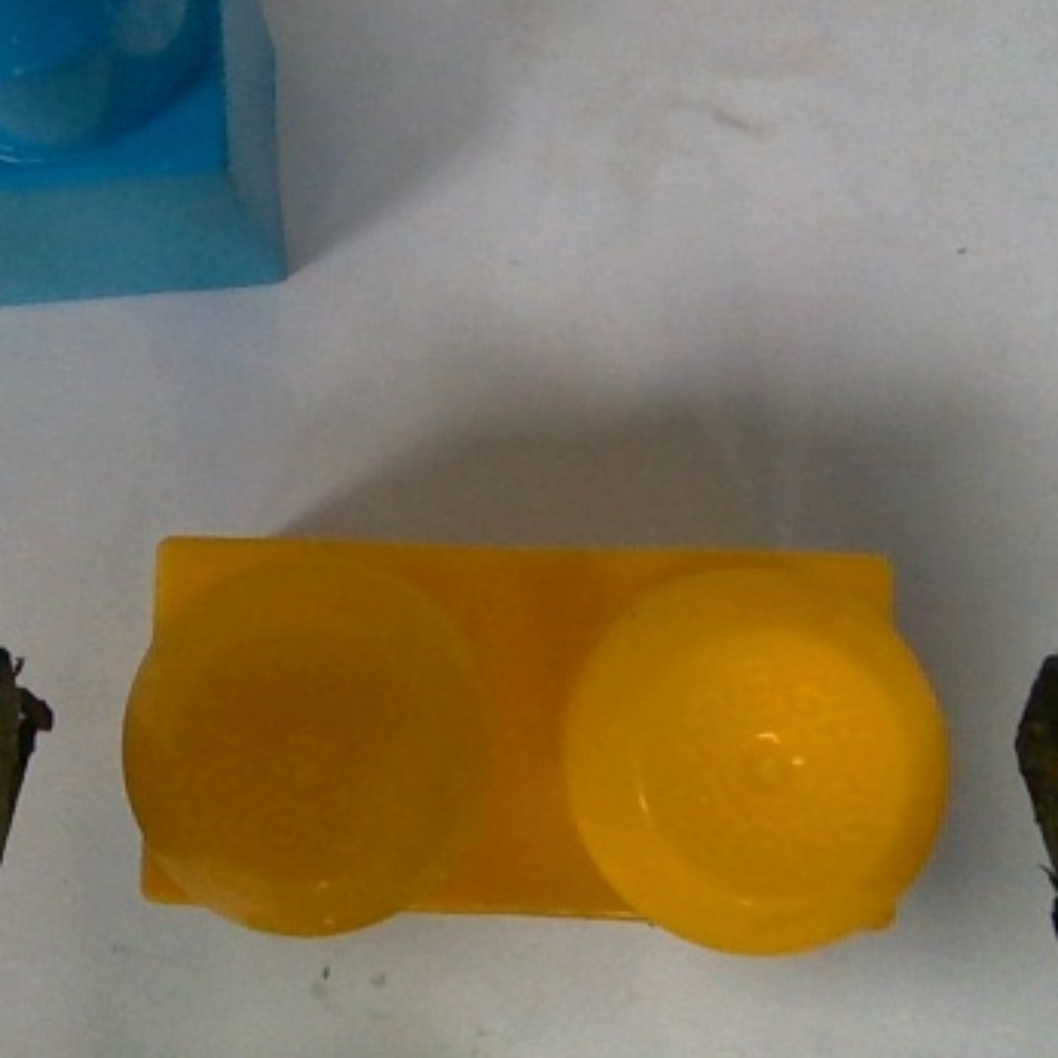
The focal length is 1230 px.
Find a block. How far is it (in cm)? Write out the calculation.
Pixel: (683, 741)
Opposite edges: (123, 735), (946, 757)
Size in the image = √((946 - 123)² + (757 - 735)²) = 823 px
True size ≈ 5.8 cm
Distance = focal length · true size / size in the image = 1230 · 5.8 / 823 = 8.7 cm
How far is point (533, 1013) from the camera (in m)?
0.14
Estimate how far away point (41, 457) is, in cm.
14.8
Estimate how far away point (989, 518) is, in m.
0.14
